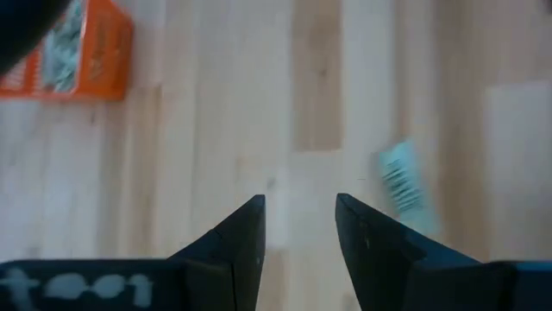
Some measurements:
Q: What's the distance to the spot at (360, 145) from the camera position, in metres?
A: 0.199 m.
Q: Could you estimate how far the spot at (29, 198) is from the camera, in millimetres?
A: 347 mm.
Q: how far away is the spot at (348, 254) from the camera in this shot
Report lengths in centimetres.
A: 9.2 cm.
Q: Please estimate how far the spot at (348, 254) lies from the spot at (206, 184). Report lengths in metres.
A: 0.178 m.
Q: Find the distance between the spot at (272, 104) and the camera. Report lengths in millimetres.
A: 229 mm.
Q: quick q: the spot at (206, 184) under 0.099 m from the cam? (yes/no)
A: No.
